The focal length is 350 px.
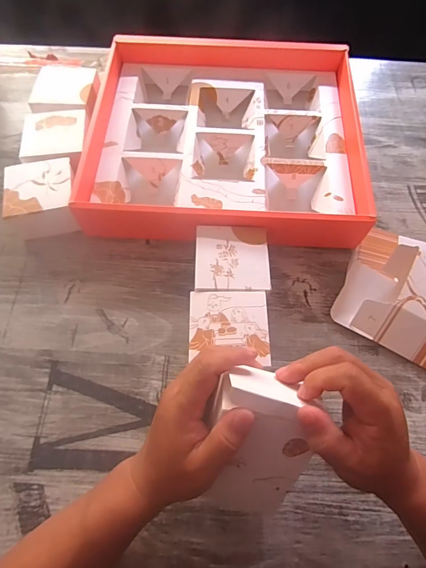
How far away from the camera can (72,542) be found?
0.276 meters

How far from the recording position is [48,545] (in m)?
0.284

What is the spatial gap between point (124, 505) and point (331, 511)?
0.213 metres

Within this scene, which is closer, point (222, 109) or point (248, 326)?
point (248, 326)

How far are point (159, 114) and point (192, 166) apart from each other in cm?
11.7

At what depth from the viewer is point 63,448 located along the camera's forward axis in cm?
37.4

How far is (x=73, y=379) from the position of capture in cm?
40.3

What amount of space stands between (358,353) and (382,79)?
0.503 m

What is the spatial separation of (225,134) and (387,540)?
0.524 meters

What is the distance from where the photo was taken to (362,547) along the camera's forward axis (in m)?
0.343

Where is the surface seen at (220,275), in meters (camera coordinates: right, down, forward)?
(0.008, -0.010, 0.402)

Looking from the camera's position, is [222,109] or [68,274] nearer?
[68,274]

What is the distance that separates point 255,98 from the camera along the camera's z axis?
54.3 cm

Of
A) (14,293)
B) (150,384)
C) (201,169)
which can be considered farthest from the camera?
(201,169)

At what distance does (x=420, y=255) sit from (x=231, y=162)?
28.9 cm

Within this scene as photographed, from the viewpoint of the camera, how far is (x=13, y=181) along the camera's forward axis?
1.481 feet

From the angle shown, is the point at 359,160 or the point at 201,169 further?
the point at 201,169

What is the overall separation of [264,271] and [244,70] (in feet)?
1.206

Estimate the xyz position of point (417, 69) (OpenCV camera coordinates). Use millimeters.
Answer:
(382, -401, 652)

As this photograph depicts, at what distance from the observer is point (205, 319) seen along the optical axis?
14.99 inches

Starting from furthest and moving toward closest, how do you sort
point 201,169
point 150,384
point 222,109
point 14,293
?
point 222,109, point 201,169, point 14,293, point 150,384

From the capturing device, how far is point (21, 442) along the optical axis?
0.376 metres

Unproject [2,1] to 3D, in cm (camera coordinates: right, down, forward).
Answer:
(-100.8, -135.6, 167.4)
